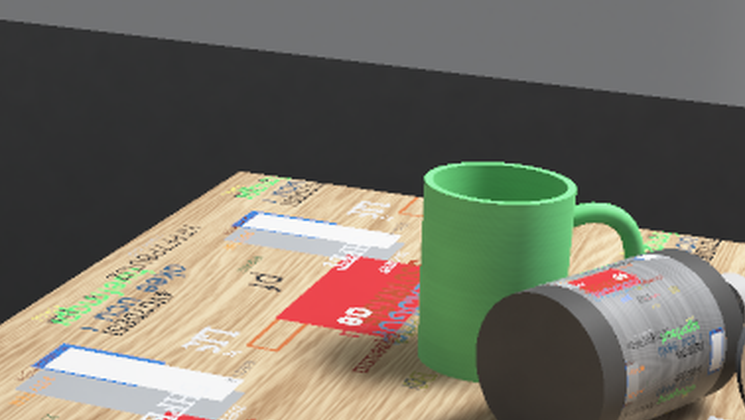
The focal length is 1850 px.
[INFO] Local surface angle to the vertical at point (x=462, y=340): 2 deg
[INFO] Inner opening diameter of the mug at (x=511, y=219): 2.5in
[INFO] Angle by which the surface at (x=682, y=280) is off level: 28 deg
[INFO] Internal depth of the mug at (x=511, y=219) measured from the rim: 3.4in
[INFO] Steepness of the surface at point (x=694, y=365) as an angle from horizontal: 88 deg
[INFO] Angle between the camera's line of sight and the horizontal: 17 deg
